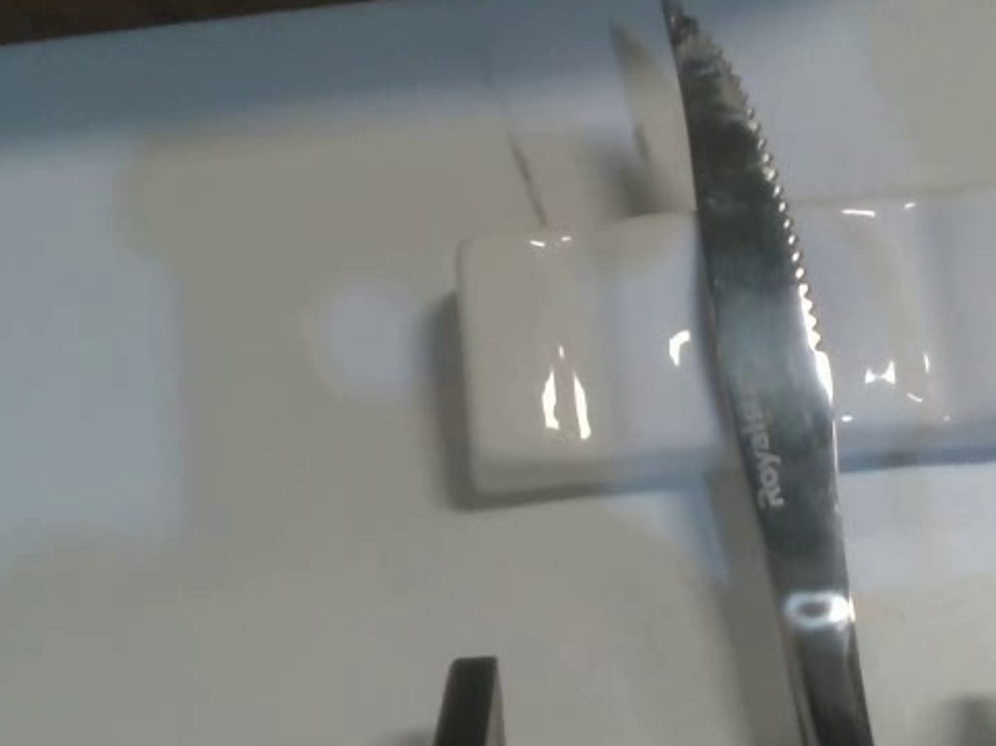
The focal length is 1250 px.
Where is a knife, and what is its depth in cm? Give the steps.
Pixel: (773, 366)
Edges: (739, 446), (832, 425)
Apparent size = sqrt((832 - 739)^2 + (446 - 425)^2) = 95 px
Real size ≈ 1.6 cm
Depth = focal length * real size / apparent size = 1250 * 1.6 / 95 = 21.1 cm
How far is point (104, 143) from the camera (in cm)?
25.6
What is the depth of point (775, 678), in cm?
21.3
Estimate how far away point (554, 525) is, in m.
0.224
